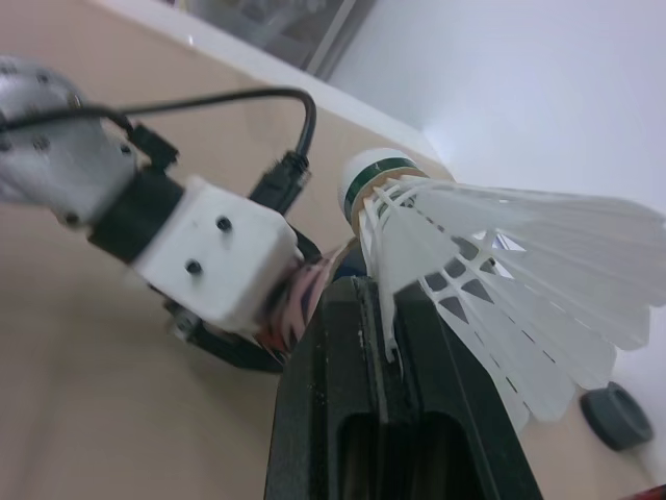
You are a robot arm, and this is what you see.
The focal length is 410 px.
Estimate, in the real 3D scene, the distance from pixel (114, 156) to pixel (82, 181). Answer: 1.8 cm
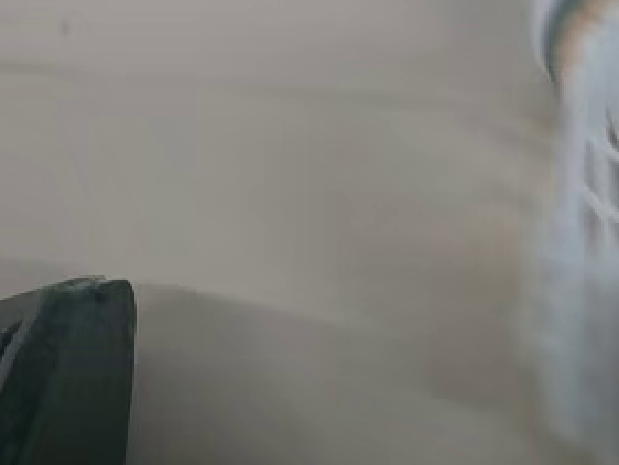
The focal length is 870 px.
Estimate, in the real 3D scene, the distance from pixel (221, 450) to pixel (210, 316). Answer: 1.8 cm
